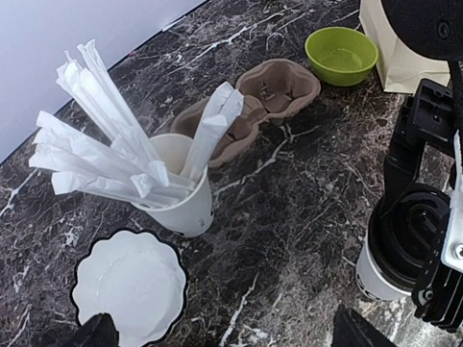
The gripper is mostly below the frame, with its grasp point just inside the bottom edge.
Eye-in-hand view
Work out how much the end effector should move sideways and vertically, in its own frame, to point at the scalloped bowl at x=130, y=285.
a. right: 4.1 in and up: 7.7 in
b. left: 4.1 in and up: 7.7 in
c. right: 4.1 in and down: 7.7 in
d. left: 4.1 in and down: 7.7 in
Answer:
d
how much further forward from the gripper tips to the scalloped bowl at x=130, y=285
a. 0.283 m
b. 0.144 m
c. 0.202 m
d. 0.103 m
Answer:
c
